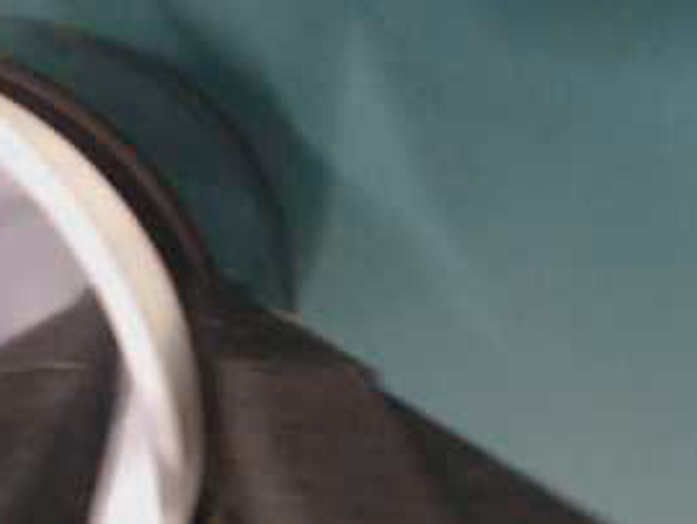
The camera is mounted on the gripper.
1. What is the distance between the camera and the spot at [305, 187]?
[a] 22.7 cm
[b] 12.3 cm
[a] 22.7 cm
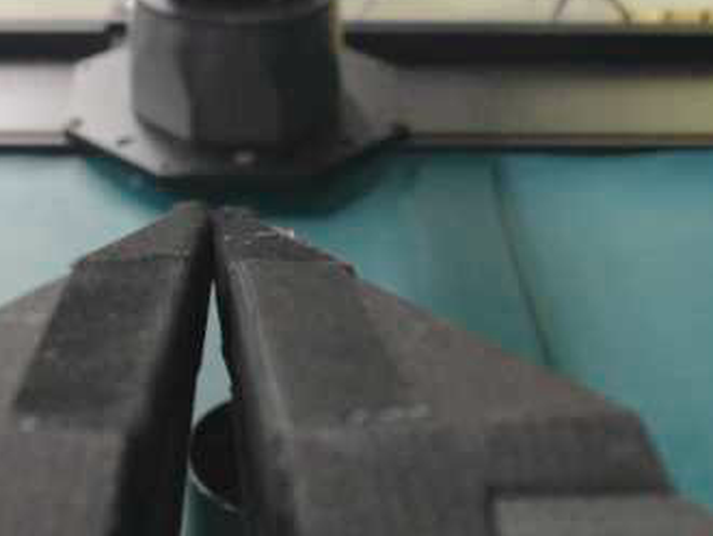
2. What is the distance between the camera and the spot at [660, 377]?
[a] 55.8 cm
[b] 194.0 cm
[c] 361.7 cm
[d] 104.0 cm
[a] 55.8 cm
